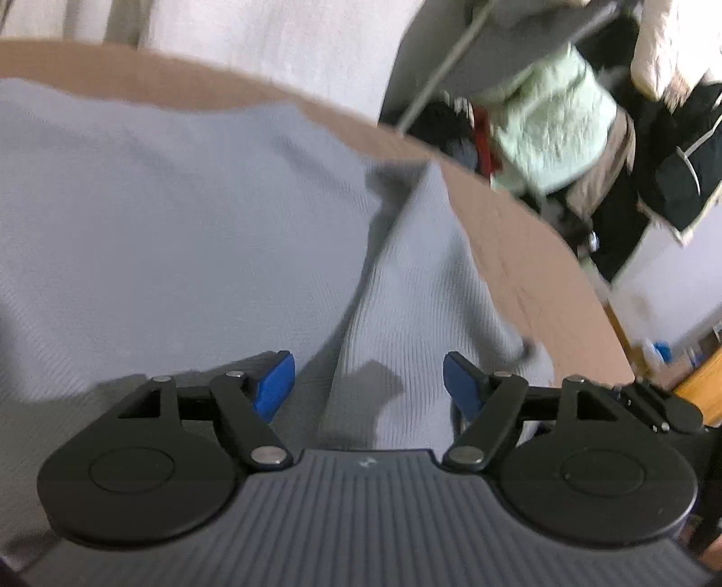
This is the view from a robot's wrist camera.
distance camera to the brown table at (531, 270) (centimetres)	41.0
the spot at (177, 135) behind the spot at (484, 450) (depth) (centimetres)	12.9
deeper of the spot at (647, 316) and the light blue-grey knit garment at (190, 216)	spot at (647, 316)
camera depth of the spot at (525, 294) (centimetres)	35.3
